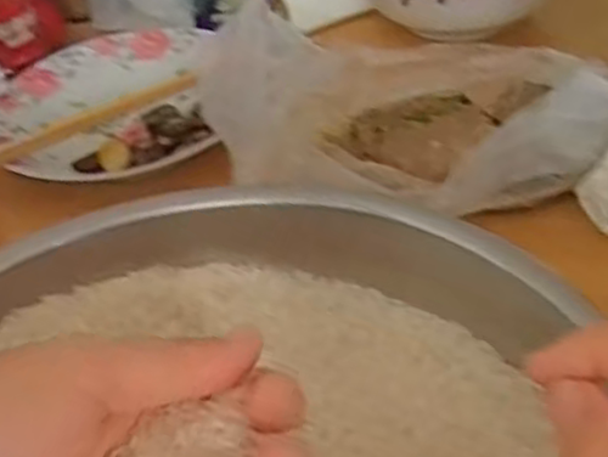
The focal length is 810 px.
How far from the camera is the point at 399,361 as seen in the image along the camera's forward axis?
323mm

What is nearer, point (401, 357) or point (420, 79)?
point (401, 357)

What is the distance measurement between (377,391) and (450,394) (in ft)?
0.101

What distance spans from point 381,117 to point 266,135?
0.084 meters

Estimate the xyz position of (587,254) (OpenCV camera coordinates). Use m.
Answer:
(0.165, 0.015, 0.464)

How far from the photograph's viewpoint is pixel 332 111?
1.774ft

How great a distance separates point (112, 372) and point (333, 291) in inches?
5.92

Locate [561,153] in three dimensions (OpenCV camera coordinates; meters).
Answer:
(0.140, -0.041, 0.437)

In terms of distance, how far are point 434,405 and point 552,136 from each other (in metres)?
0.197

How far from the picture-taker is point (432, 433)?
303 mm

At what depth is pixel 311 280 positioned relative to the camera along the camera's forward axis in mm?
348

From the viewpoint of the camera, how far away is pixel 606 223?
1.429 ft

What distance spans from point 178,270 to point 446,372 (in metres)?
0.122

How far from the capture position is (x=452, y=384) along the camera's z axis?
308mm

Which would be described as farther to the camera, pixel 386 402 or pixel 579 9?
pixel 579 9

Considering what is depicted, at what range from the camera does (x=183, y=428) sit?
0.747ft

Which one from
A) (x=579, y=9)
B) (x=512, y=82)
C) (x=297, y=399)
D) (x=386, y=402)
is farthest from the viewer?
(x=579, y=9)

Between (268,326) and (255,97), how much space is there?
0.673 feet

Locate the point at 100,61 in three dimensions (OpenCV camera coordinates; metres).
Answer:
(-0.156, -0.128, 0.636)

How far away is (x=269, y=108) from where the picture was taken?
508mm

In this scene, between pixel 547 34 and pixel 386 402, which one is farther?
pixel 547 34

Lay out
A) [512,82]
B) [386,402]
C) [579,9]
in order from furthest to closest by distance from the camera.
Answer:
1. [579,9]
2. [512,82]
3. [386,402]

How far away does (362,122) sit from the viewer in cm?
54.0
